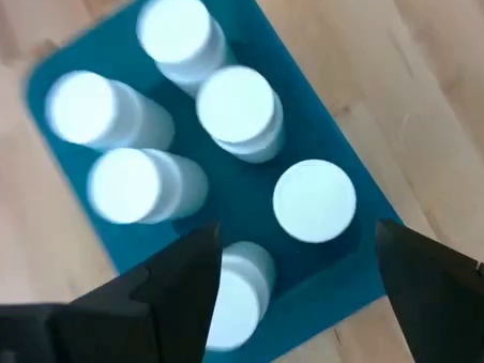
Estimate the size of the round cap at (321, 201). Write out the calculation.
Actual size ≈ 3.4 cm
Endpoints: (273, 201), (356, 201)
Size in pixels = 356 − 273 = 83 px
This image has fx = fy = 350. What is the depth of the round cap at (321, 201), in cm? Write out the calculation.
Distance = focal length × actual size ÷ size in pixels = 350 × 3.4 ÷ 83 = 14.3 cm
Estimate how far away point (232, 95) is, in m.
0.15
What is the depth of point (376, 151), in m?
0.22
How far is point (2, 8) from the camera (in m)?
0.25
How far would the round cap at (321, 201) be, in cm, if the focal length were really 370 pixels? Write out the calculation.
Distance = focal length × actual size ÷ size in pixels = 370 × 3.4 ÷ 83 = 15.2 cm
